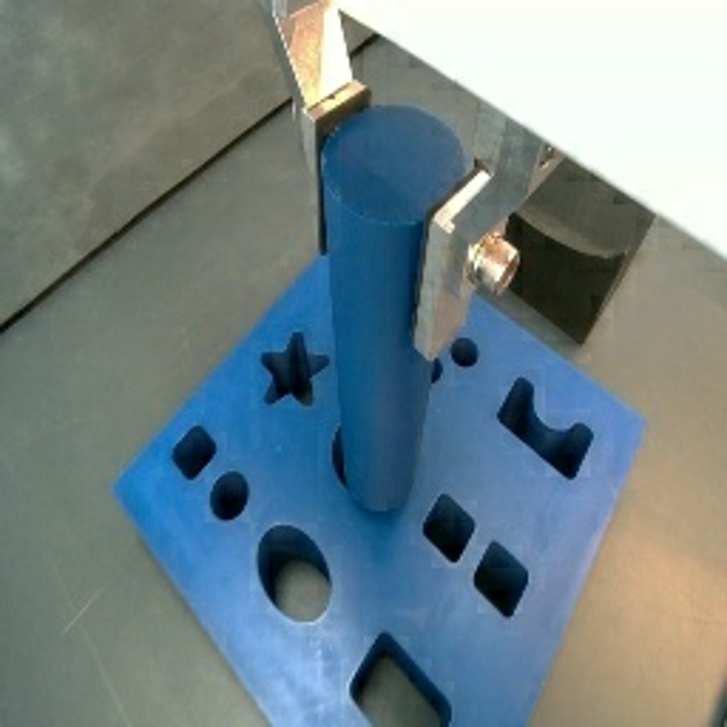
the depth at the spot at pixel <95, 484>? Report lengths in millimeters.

317 mm

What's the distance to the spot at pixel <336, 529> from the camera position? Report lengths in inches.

9.7 in

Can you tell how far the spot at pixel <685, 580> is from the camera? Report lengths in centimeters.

27.4 cm

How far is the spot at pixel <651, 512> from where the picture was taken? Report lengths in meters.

0.293 m

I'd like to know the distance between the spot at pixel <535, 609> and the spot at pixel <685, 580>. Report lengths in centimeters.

12.5 cm

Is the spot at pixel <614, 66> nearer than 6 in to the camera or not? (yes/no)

Yes

